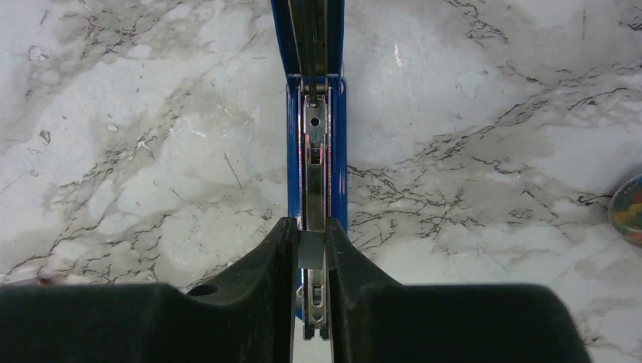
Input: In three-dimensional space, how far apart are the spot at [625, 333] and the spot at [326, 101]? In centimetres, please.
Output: ~24.9 centimetres.
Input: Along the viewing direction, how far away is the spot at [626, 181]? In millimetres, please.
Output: ~185 millimetres.
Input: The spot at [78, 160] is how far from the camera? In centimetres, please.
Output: ~20.0 centimetres.
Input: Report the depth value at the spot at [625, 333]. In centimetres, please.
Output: ~21.9 centimetres.
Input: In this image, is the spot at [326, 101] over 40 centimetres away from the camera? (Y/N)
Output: N.
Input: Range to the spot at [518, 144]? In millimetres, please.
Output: ~188 millimetres.
